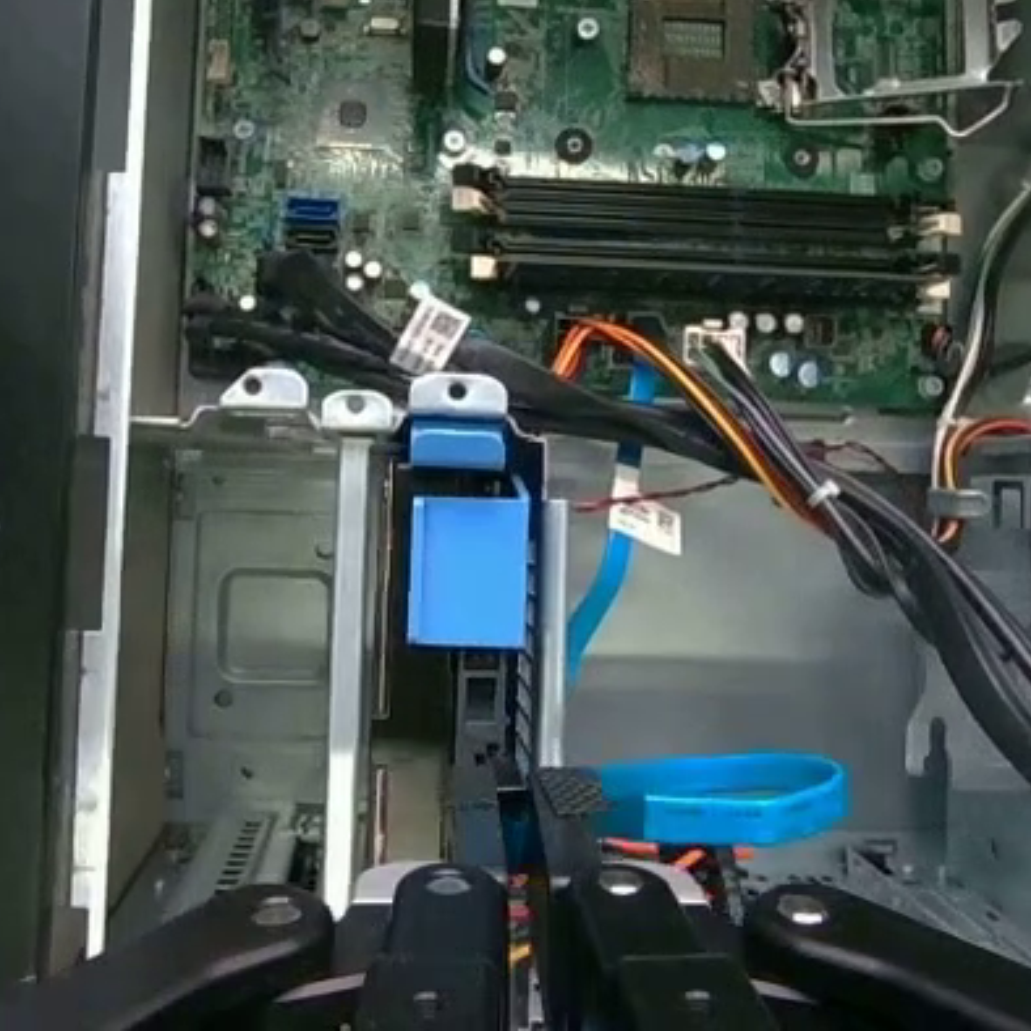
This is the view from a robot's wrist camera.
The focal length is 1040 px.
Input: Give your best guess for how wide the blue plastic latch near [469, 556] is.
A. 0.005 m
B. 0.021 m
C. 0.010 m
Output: B
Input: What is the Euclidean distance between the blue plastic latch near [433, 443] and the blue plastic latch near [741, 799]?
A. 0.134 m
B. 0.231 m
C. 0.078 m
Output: C
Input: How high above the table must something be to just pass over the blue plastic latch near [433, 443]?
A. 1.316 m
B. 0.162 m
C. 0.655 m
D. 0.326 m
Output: B
